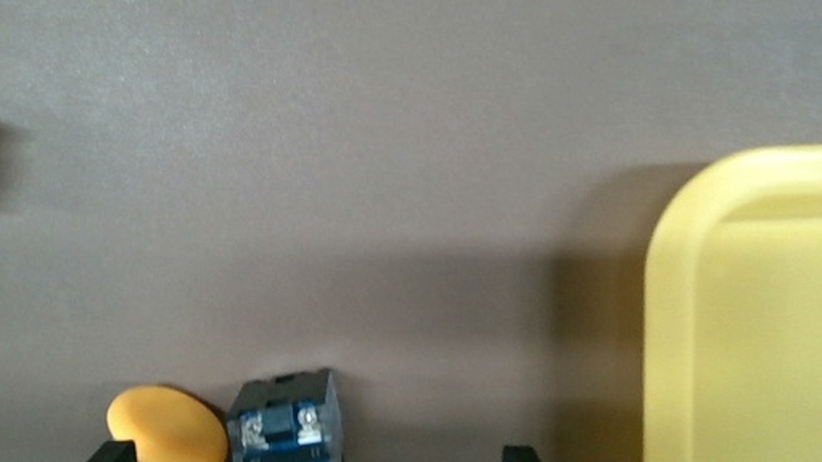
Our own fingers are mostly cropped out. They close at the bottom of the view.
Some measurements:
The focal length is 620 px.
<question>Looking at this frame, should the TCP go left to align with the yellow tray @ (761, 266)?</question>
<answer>No</answer>
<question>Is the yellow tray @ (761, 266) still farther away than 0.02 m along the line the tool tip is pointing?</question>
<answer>Yes</answer>
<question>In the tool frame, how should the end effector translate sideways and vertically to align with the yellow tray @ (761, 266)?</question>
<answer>0.143 m to the right; 0.043 m up</answer>
